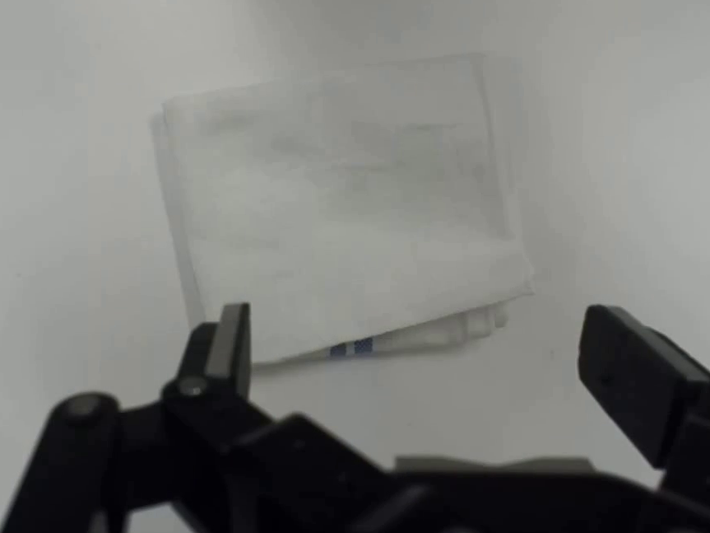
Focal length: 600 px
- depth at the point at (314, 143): 31 centimeters.
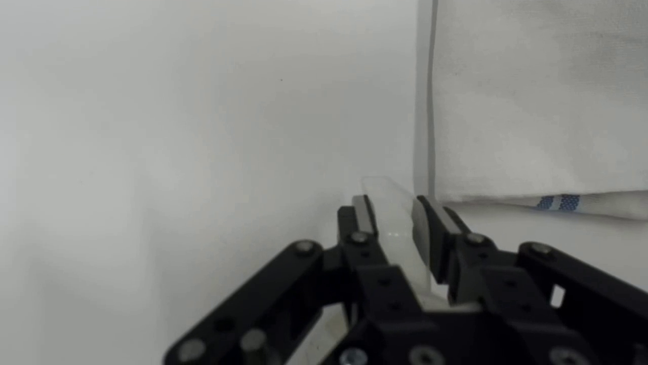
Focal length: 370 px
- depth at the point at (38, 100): 23 centimeters.
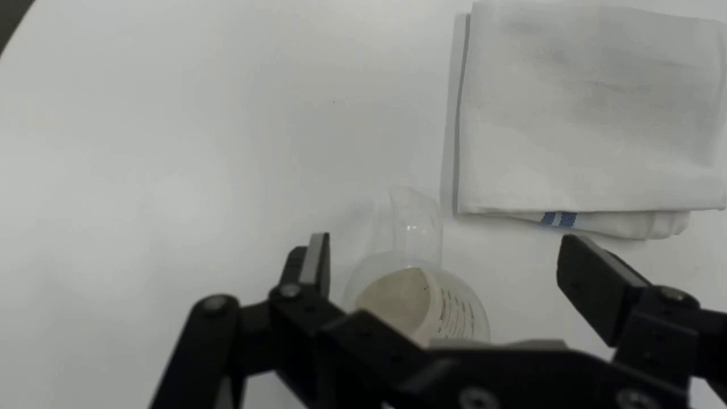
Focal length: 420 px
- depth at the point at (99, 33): 29 centimeters.
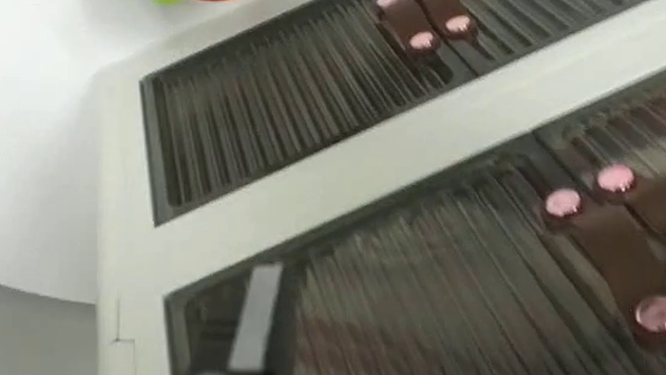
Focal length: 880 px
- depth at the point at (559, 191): 39 centimeters.
